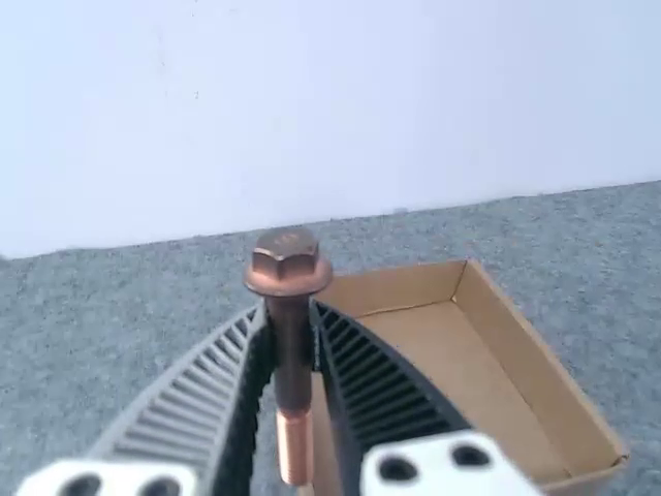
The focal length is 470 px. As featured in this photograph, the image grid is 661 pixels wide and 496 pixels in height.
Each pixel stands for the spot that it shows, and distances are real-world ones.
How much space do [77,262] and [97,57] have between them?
15.9 cm

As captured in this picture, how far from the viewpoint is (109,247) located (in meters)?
0.390

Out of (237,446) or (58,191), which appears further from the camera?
(58,191)

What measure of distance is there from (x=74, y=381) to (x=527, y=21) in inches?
16.10

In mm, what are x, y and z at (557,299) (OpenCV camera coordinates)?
(163, 34, 336)

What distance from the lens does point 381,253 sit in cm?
38.5

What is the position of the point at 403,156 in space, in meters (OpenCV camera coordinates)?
(0.065, -0.084, 0.413)

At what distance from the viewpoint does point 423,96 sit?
1.256 ft

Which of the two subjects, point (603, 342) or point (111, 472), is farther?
point (603, 342)

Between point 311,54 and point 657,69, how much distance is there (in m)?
0.315

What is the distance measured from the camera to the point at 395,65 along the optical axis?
0.361m

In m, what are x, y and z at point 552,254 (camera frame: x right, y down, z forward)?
(0.178, 0.002, 0.376)

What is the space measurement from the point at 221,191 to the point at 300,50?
13.0 cm

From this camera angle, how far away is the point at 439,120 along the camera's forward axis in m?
0.400

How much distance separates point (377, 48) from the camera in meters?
0.348

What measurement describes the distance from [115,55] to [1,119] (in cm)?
9.2

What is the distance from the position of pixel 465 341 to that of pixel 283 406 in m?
0.209

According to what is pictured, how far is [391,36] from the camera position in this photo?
0.345m

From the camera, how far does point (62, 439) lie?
0.838 feet

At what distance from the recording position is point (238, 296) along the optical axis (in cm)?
34.4

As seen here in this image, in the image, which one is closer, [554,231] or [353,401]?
[353,401]
